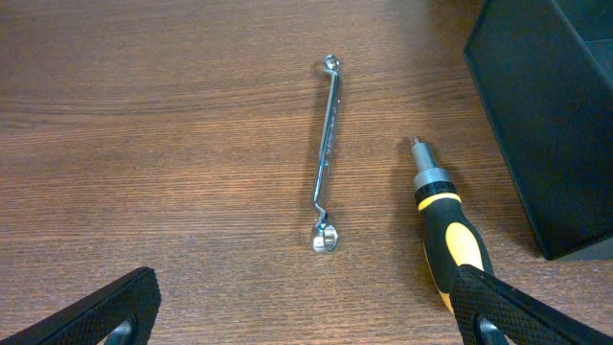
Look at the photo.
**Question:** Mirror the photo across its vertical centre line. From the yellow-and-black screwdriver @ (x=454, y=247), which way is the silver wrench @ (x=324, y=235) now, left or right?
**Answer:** right

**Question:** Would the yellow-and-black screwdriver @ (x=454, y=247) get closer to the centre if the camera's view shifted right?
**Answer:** yes

